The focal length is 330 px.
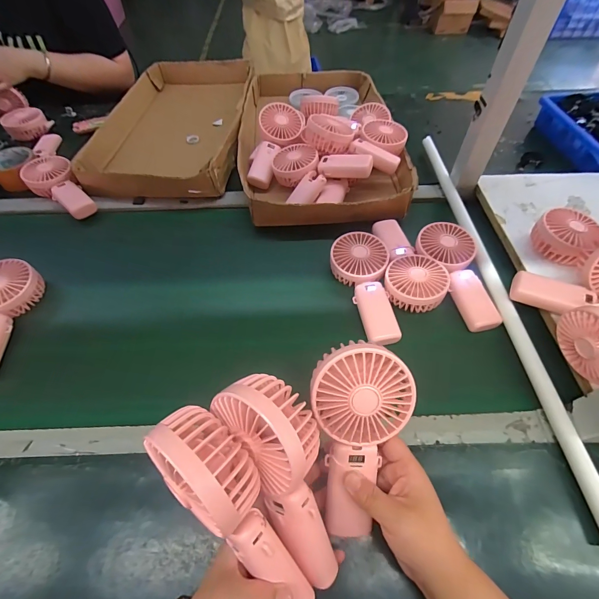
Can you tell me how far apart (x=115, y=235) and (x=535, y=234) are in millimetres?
718

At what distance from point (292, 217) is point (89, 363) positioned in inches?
17.65

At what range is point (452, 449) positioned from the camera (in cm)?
36.4

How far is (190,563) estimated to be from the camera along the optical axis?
31.4 cm

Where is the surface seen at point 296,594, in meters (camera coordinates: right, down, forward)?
(-0.002, 0.225, 0.249)

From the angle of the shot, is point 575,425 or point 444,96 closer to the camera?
point 575,425

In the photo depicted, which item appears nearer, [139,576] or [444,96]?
[139,576]

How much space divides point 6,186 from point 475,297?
92.6 cm

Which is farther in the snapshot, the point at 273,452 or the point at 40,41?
the point at 40,41

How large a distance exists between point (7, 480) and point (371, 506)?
39.1 centimetres

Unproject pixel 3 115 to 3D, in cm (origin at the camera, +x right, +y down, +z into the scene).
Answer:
(-68.8, -42.8, 75.9)

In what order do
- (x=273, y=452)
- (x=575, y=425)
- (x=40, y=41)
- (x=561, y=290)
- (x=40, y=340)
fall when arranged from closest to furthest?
(x=273, y=452)
(x=575, y=425)
(x=561, y=290)
(x=40, y=340)
(x=40, y=41)

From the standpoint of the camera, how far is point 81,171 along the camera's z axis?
2.073ft

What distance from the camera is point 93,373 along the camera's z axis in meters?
0.600

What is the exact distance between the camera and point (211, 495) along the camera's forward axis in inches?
7.77

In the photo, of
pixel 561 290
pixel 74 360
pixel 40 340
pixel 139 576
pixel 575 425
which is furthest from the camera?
pixel 74 360

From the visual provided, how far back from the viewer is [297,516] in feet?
0.829

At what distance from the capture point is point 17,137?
766 mm

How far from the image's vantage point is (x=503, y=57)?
45.1 cm

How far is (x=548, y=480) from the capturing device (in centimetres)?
34.4

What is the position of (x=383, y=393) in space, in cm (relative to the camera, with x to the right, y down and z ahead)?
(7.1, 8.0, 27.6)

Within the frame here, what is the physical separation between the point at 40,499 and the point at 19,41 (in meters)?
1.052

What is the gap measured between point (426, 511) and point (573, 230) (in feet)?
1.440
